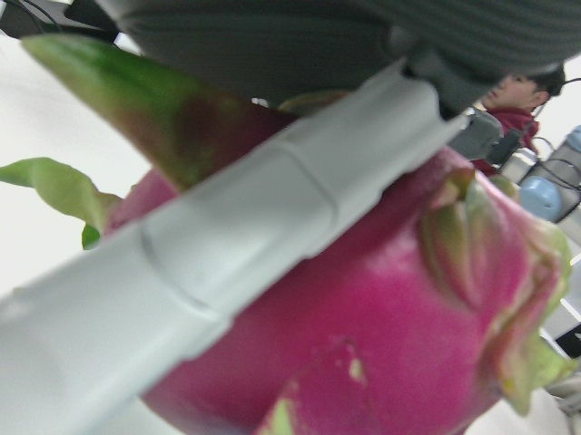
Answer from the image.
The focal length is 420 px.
Query: I'd like the distance from the camera to pixel [290, 420]. (Unit: cm)
Result: 7.5 cm
Query: I'd like the distance from the camera to pixel [270, 329]. (Unit: cm)
Result: 7.7 cm
Query: I'd like the distance from the camera to pixel [351, 406]. (Unit: cm)
Result: 7.7 cm
Query: I'd like the distance from the camera to pixel [527, 351]. (Unit: cm)
Result: 9.0 cm
Query: I'd like the distance from the camera to pixel [501, 289]. (Unit: cm)
Result: 8.6 cm
Query: I'd like the distance from the camera to pixel [358, 306]. (Unit: cm)
Result: 7.8 cm
Query: Where along the depth axis is pixel [418, 33], counting from the camera? (Unit: cm)
Result: 6.8 cm
Query: How far apart are pixel [270, 329] and pixel [351, 406] in real space, point to point? (Unit: cm)
Result: 2.1 cm
